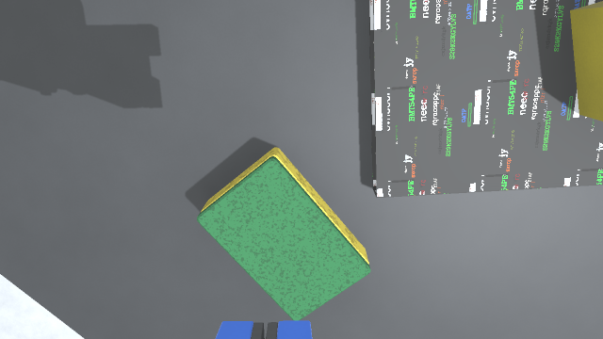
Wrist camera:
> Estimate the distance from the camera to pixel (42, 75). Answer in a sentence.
Relative to the camera, pixel (42, 75) sits at a depth of 8.8 inches.
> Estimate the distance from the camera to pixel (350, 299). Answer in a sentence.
Relative to the camera, pixel (350, 299) sits at a depth of 10.4 inches.
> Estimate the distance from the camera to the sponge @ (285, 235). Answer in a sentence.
Relative to the camera, the sponge @ (285, 235) sits at a depth of 8.7 inches.
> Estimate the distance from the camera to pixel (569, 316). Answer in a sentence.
Relative to the camera, pixel (569, 316) sits at a depth of 10.4 inches.
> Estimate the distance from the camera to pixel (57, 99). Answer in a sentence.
Relative to the camera, pixel (57, 99) sits at a depth of 8.9 inches.
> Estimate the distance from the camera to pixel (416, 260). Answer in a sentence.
Relative to the camera, pixel (416, 260) sits at a depth of 10.0 inches.
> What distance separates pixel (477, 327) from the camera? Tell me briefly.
Looking through the camera, pixel (477, 327) is about 10.5 inches away.
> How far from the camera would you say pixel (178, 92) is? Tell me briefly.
Pixel (178, 92) is at a depth of 8.8 inches.
